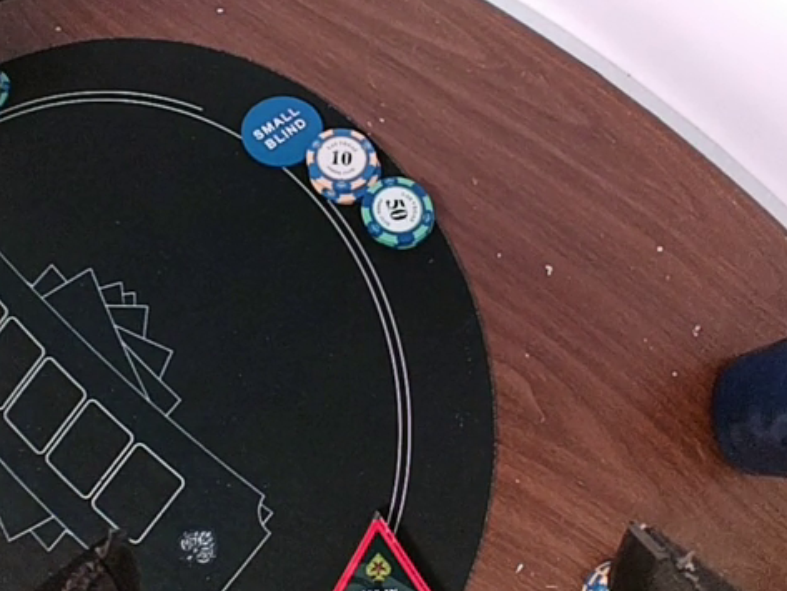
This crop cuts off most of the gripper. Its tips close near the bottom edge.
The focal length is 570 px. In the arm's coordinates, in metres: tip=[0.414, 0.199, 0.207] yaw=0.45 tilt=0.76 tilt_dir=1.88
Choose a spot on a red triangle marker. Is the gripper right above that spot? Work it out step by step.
Red triangle marker: pixel (380, 576)
Spot straight below the gripper: (334, 506)
Error right in the picture: about 0.022 m
Error up in the picture: about -0.037 m
Picture right, in the arm's axes = (cos(yaw), sin(yaw)) = (cos(0.45), sin(0.45)) = (0.900, 0.435)
Picture up, in the arm's axes = (-sin(yaw), cos(yaw)) = (-0.435, 0.900)
Move = error right * picture right + error up * picture up = 0.022 * (0.900, 0.435) + (-0.037) * (-0.435, 0.900) = (0.036, -0.024) m
New position = tip + move = (0.414, 0.199) + (0.036, -0.024) = (0.450, 0.175) m
Distance to move = sqrt(0.036^2 + (-0.024)^2) = 0.043 m
Lined up (within 0.02 m)? 0.043 >= 0.02, so no
